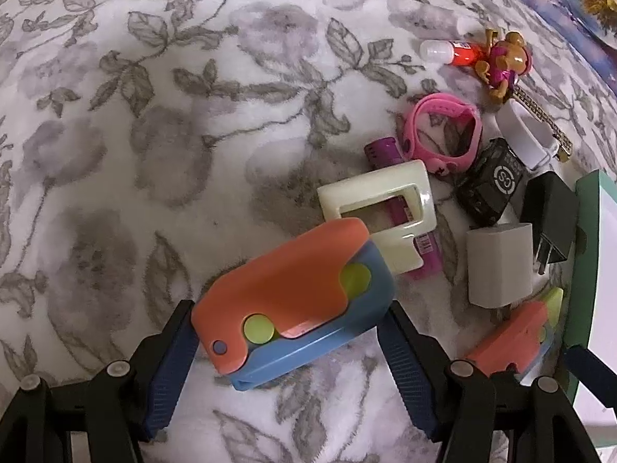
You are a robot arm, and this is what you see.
> How wide should I open the fingers to get around the orange-and-blue toy cutter (inches)? Tell me briefly.
Somewhere near 1.5 inches.
> Of the orange-and-blue toy cutter and the purple tube, which has the smaller depth? Tell me briefly.
The orange-and-blue toy cutter, I think.
